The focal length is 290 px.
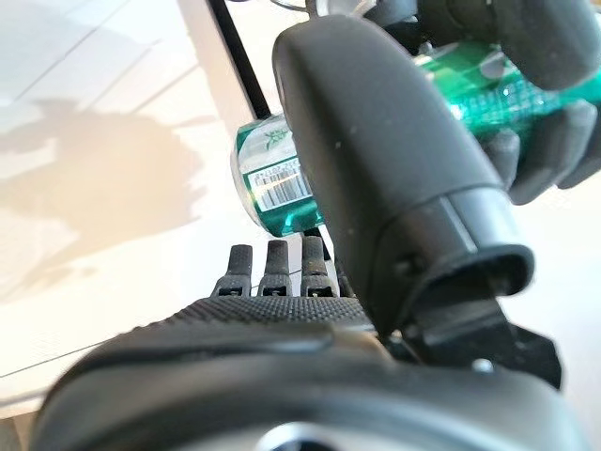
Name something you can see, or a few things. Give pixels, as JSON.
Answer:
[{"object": "can", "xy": [281, 189]}]

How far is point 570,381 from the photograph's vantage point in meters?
0.281

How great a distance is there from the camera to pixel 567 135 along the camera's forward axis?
103 millimetres

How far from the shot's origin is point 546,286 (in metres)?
0.280

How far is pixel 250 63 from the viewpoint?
0.315m

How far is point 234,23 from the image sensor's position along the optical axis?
318mm

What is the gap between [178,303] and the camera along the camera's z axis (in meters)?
0.362
